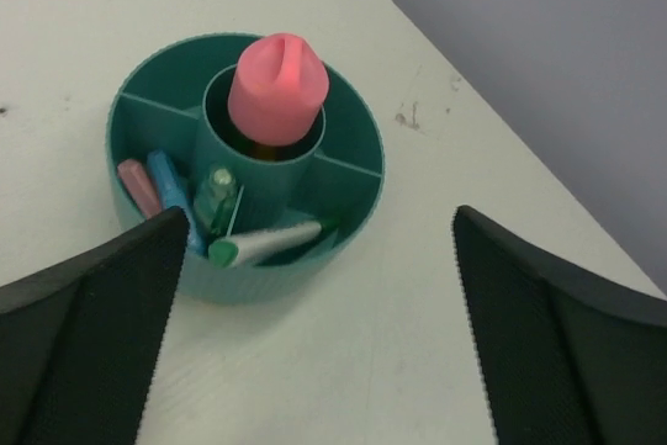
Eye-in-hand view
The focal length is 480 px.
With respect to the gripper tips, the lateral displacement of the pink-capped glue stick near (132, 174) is 101 mm left.
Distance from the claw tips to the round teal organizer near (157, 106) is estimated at 143 mm.
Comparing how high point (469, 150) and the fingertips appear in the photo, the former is higher.
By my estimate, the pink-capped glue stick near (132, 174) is 251 mm from the camera.
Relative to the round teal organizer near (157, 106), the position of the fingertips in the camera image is lower.
